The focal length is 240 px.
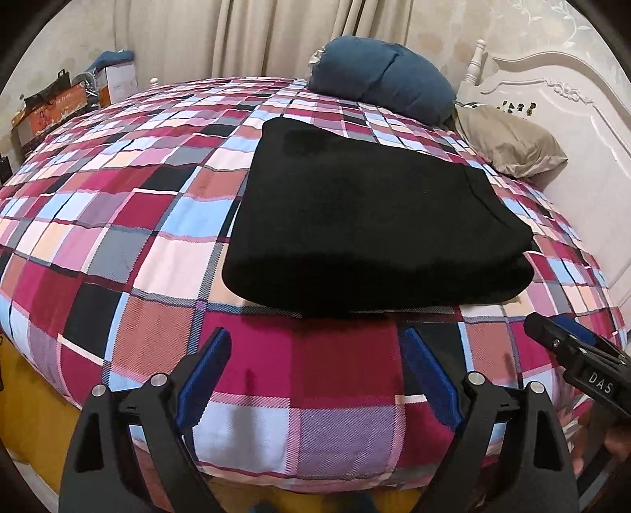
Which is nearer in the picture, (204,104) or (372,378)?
(372,378)

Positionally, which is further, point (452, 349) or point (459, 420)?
point (452, 349)

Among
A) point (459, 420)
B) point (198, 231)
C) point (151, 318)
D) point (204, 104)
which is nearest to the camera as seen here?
point (459, 420)

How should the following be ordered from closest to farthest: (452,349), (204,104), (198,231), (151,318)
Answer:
(151,318) → (452,349) → (198,231) → (204,104)

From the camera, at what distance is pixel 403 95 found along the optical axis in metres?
0.63

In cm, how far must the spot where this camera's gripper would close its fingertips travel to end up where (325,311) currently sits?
3.2

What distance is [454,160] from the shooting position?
0.48m

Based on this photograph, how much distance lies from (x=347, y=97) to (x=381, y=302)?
0.81 meters

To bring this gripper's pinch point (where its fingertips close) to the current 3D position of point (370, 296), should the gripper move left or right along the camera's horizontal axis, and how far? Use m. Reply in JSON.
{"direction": "right", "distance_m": 0.034}

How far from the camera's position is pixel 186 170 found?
0.25 meters

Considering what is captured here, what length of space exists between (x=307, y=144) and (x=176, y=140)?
251 millimetres

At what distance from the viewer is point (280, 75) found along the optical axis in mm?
1191

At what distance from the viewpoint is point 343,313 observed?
0.550 ft

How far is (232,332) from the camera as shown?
0.484 ft

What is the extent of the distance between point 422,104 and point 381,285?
0.80m

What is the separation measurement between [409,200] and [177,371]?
0.646 ft

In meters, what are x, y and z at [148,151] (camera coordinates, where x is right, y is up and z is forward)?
(-0.266, 0.177, 0.282)

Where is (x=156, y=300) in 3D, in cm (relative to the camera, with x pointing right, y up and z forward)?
(-11.7, -2.7, 14.7)

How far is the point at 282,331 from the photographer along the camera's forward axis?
154mm

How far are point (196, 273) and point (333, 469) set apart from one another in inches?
6.64

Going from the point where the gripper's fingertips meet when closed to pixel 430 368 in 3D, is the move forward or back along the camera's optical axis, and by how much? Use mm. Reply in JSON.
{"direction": "back", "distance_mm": 49}

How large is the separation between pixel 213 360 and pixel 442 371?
9.1cm

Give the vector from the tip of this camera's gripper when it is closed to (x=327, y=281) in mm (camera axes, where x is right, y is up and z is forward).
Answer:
(6, 25, 6)

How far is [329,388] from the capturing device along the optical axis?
135 mm

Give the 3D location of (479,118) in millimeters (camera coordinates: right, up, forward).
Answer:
(604, 543, 625)

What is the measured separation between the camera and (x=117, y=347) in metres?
0.12

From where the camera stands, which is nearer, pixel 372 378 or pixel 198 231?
pixel 372 378
